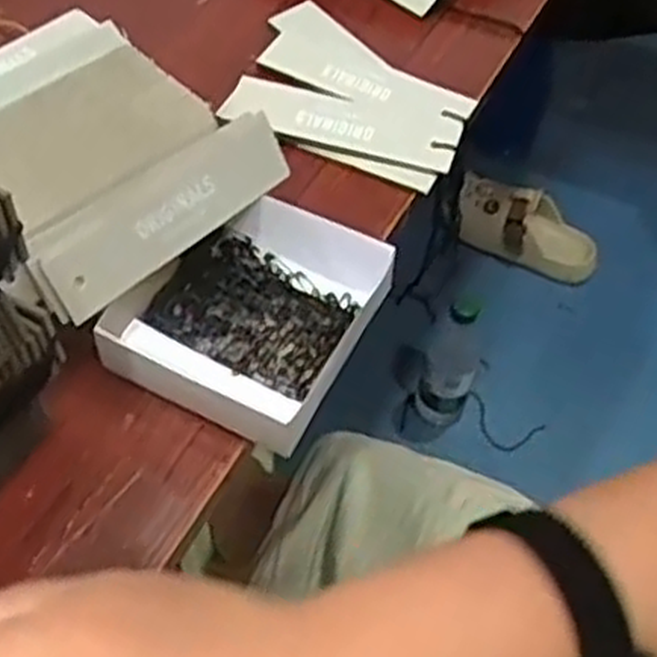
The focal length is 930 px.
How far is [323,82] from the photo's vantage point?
52.8 cm

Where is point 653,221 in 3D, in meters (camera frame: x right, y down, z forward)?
(0.492, -0.164, 1.431)

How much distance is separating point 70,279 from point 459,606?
0.671ft

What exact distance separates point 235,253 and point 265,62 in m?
0.15

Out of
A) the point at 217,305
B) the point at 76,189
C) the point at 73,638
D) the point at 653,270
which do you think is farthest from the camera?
the point at 653,270

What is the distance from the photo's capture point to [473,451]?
1.26 metres

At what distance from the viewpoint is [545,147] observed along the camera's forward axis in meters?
1.62

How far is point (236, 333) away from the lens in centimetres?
42.9

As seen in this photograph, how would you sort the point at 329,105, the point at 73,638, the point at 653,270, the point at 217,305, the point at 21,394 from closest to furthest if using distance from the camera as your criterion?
the point at 73,638
the point at 21,394
the point at 217,305
the point at 329,105
the point at 653,270

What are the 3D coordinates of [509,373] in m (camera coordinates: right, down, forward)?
(0.243, 0.058, 1.282)

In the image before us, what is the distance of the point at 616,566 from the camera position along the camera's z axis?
0.34 metres

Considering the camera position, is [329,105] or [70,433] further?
[329,105]

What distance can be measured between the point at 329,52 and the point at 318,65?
1.6 centimetres

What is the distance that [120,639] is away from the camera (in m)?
0.27

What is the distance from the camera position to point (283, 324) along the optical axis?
43.5 centimetres

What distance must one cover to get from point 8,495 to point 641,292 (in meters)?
1.16

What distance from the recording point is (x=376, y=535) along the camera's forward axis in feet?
2.00

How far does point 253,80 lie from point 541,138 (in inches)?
46.37

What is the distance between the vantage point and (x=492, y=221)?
54.67 inches

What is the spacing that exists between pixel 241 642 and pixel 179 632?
18mm

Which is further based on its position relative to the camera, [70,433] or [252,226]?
[252,226]

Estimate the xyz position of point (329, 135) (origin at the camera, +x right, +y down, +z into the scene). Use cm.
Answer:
(0.0, -10.5, 50.1)

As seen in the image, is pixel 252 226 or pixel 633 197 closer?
pixel 252 226
